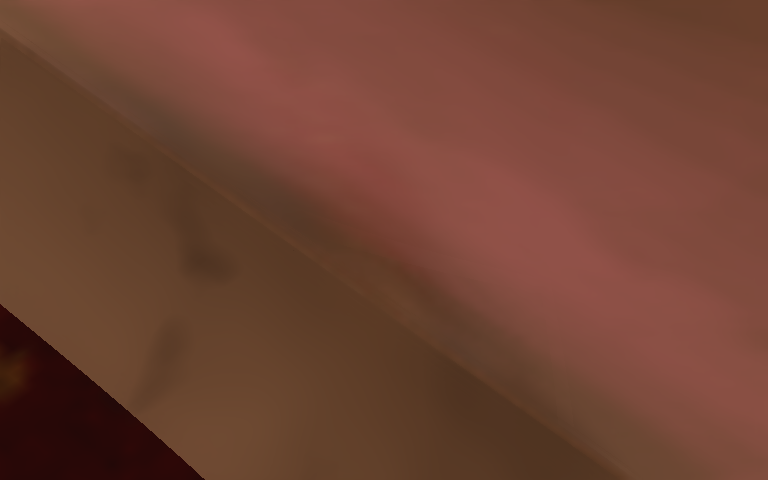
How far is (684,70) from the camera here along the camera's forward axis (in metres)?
0.055

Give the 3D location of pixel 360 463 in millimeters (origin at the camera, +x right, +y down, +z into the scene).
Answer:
(-3, 26, 84)

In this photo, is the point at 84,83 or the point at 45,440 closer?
the point at 45,440

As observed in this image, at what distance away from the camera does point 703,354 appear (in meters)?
0.071

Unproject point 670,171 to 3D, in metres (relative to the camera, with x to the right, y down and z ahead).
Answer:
(0.024, -0.006, 0.061)

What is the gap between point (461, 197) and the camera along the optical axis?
0.252ft

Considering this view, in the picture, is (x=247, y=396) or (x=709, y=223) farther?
(x=247, y=396)

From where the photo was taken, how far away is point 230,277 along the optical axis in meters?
0.095

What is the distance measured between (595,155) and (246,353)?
48 millimetres

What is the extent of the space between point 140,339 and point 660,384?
5.9 cm

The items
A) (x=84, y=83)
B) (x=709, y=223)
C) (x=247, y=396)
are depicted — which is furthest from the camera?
(x=84, y=83)

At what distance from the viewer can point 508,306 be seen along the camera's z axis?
3.27 inches

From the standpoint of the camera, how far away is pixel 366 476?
0.274 feet

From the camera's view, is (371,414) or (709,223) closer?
(709,223)

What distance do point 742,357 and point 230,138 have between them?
0.064 m

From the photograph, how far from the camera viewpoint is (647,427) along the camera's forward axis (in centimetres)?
8.2

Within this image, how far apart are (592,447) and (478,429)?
0.014 meters

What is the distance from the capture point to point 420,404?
90mm

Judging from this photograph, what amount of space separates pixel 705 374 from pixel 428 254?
3.2 cm

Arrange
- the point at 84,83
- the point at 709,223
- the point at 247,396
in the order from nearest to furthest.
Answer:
the point at 709,223 → the point at 247,396 → the point at 84,83

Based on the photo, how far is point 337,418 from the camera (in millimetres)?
87

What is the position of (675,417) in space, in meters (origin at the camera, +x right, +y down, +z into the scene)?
(0.031, 0.019, 0.078)
